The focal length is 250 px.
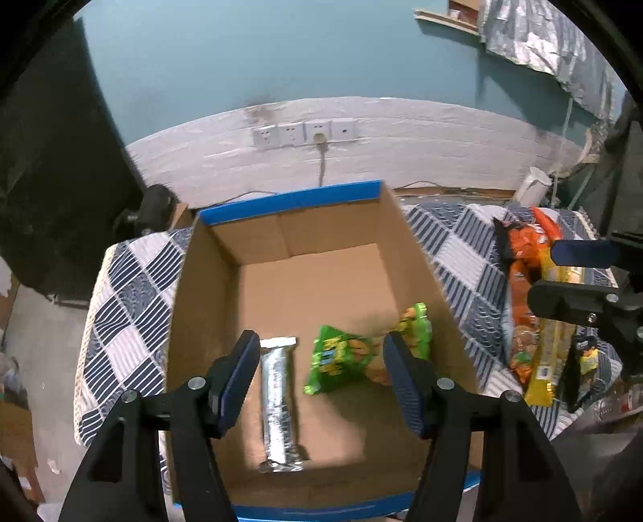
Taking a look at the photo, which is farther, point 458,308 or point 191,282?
point 458,308

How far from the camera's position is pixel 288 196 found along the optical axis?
26.6cm

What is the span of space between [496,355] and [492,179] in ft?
3.204

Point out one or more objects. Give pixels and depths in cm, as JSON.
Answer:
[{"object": "cardboard box", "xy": [414, 257], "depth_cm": 21.9}]

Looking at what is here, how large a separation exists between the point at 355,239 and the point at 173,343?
257mm

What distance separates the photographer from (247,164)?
795 mm

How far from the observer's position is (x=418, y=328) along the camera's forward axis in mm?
201

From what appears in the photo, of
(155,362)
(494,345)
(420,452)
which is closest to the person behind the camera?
(420,452)

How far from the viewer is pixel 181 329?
0.195 meters

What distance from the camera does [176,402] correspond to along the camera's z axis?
61 mm

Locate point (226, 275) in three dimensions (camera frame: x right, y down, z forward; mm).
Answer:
(-129, 6, 324)

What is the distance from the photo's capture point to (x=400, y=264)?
0.853 ft

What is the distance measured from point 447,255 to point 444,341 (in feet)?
0.611

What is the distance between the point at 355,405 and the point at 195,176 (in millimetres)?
913

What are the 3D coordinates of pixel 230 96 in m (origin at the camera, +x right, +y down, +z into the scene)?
(-0.271, -0.531, 0.578)

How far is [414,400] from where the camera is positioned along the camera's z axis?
0.071 m

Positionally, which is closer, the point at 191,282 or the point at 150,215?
the point at 191,282

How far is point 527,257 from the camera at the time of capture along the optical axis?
0.257 metres
